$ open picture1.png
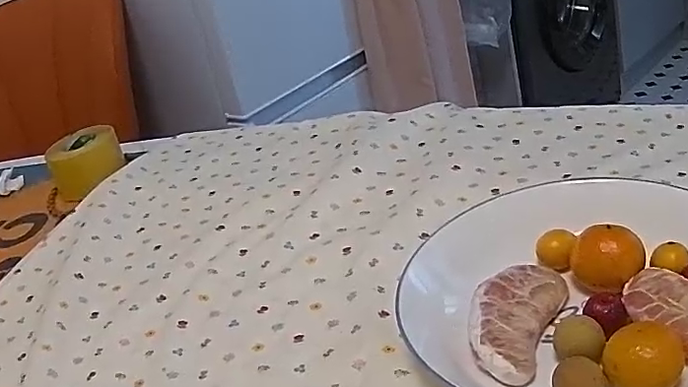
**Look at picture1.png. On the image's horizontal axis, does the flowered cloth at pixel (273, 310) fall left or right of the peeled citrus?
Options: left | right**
left

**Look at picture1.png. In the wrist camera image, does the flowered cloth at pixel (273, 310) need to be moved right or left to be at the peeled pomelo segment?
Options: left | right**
right

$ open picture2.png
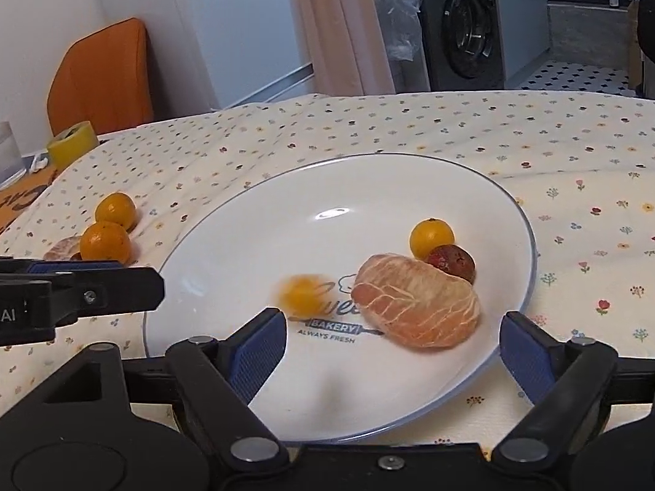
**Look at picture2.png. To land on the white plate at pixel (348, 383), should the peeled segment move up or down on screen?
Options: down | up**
down

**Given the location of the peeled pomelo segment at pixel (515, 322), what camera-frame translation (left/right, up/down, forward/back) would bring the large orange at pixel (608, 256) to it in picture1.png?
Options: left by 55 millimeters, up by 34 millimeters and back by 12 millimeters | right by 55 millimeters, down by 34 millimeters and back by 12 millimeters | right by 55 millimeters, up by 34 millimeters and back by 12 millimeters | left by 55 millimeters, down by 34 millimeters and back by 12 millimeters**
left by 55 millimeters, down by 34 millimeters and back by 12 millimeters

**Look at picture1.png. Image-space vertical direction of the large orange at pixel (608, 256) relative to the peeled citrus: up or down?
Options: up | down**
up

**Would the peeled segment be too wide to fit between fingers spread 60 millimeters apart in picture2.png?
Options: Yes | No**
No

